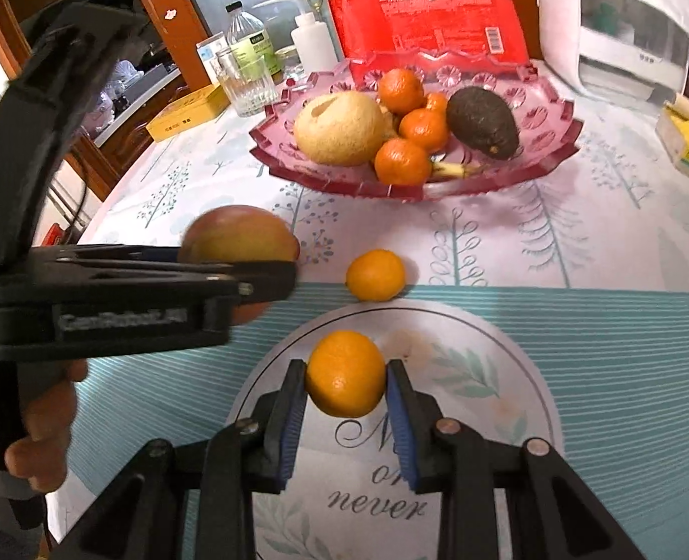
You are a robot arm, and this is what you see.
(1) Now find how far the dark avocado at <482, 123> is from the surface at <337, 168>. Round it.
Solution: 12 cm
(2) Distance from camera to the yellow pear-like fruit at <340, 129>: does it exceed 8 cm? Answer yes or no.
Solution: yes
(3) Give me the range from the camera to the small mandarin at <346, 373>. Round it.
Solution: 11 cm
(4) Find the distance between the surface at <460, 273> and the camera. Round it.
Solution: 19 cm
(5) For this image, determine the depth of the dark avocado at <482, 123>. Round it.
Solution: 19 cm
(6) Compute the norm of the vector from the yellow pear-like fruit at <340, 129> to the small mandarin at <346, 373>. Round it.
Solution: 16 cm
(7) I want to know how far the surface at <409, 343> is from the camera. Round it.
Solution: 18 cm
